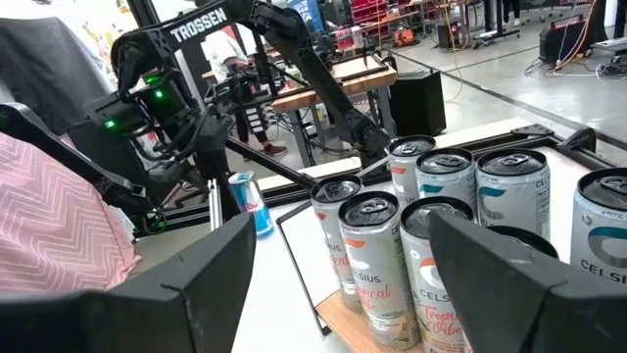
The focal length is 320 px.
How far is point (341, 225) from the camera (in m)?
0.271
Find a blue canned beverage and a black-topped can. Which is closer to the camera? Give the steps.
Blue canned beverage: pixel (242, 180), depth: about 59.8 cm
Black-topped can: pixel (600, 205), depth: about 20.2 cm
Comparison: 20.2 < 59.8
Answer: black-topped can
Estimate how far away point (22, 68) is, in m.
2.038
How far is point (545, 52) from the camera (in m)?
3.439
